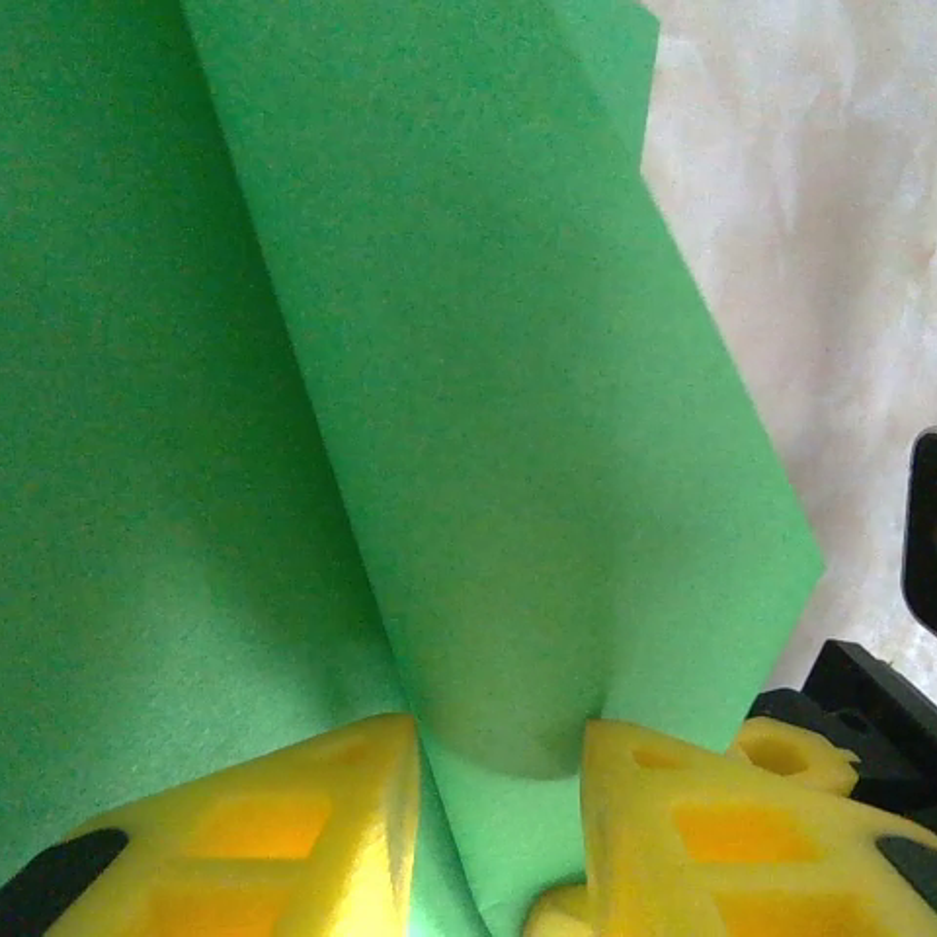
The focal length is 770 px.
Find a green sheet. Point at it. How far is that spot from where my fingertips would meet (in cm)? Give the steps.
Where the fingertips would meet: at (501, 755), depth: about 9.4 cm
Green sheet: at (582, 537), depth: about 8.6 cm
Ahead = object depth - fingertip depth = 8.6 - 9.4 = -0.8 cm
Right of the fingertips: about 0.9 cm
Down from the fingertips: about -2.7 cm
Total distance = sqrt(ahead^2 + right^2 + down^2) = sqrt((-0.8)^2 + 0.9^2 + (-2.7)^2) = 3.0 cm
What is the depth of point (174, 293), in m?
0.068
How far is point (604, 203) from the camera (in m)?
0.070
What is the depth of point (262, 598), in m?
0.085
